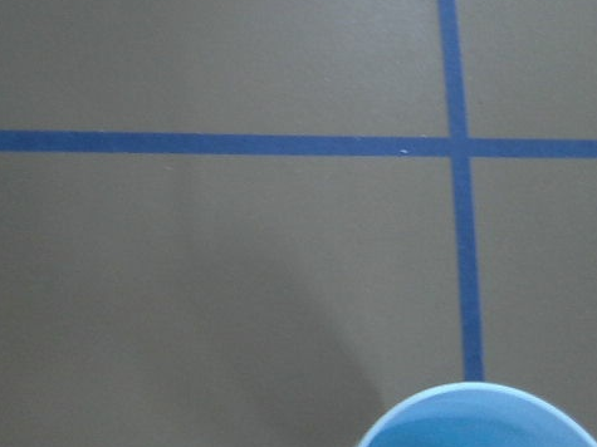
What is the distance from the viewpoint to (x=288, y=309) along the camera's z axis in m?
0.252

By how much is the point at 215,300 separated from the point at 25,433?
0.090 m

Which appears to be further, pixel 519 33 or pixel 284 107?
pixel 519 33

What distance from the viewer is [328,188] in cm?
26.5

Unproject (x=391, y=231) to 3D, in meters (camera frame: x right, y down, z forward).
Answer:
(0.042, 0.004, 0.265)

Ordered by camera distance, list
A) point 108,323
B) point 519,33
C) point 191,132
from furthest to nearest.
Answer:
point 519,33 → point 191,132 → point 108,323

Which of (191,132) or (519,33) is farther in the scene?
(519,33)

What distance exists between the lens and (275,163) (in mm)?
264

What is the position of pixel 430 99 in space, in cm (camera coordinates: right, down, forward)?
(6.4, -6.0, 28.1)

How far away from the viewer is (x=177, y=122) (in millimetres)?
262

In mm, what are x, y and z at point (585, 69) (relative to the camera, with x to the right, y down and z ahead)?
(145, -78, 294)

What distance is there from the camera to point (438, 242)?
268 millimetres

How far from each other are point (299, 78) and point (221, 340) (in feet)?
0.410

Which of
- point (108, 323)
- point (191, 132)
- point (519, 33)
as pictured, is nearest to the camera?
point (108, 323)

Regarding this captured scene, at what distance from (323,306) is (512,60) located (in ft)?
0.510

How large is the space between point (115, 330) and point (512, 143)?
20.2cm

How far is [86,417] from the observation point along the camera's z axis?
0.766ft

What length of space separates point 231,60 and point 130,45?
0.153ft

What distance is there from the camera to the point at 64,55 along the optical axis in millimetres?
260

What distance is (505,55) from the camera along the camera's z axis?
11.43 inches

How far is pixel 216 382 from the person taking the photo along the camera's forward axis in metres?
0.243

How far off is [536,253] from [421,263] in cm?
5.6

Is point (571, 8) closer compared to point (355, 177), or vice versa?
point (355, 177)
